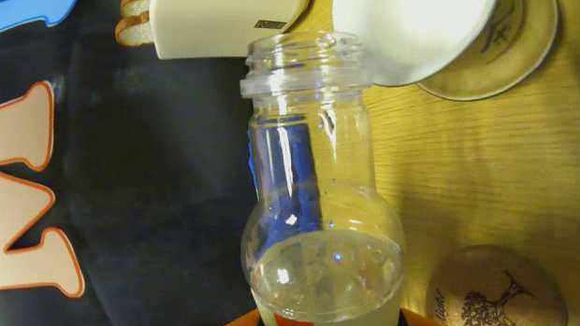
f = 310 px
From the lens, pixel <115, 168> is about 42 cm away.
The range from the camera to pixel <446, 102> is 14 cm.
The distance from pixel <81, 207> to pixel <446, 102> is 49 cm.
